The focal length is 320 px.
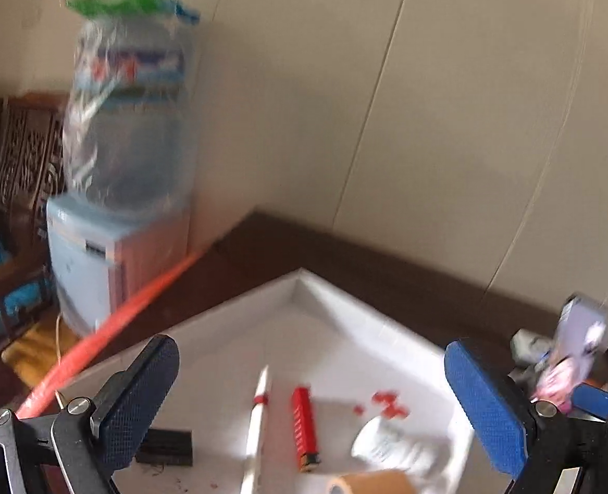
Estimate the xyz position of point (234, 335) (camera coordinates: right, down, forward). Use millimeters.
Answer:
(-70, 89, 310)

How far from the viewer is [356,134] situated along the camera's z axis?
1.969 feet

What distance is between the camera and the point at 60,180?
2.298 ft

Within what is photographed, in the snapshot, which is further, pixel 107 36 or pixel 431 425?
pixel 107 36

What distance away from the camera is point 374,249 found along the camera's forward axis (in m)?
0.631

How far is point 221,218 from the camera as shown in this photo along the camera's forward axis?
28.78 inches

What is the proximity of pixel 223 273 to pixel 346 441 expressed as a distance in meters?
0.266

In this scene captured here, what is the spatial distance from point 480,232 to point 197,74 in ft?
2.326

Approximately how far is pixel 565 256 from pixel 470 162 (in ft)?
1.101

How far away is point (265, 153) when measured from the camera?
2.147 ft

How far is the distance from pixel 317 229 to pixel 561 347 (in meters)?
0.489

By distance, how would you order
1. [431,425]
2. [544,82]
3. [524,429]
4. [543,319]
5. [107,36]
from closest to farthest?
[524,429]
[431,425]
[107,36]
[544,82]
[543,319]

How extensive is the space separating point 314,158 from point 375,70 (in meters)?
0.219

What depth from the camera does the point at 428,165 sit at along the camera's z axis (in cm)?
58.9

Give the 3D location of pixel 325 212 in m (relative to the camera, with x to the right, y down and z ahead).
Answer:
(0.045, -0.072, 0.673)

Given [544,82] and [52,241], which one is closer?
[544,82]

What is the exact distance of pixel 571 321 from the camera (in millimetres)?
249

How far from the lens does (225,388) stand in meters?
0.253

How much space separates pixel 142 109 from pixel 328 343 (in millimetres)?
473

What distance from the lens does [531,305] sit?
0.597 m

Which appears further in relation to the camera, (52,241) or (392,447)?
(52,241)

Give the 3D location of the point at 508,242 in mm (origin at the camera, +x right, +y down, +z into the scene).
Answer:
(445, -12, 598)

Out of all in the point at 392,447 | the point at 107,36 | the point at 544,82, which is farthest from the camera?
the point at 544,82
